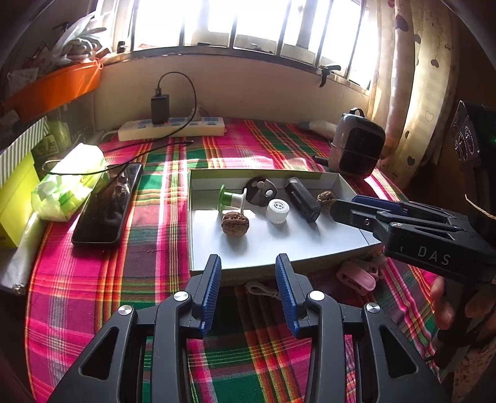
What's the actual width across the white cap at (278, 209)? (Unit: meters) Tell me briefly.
Somewhere near 0.025 meters.
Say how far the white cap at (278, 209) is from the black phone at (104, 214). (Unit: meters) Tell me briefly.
Roughly 0.220 meters in a straight line.
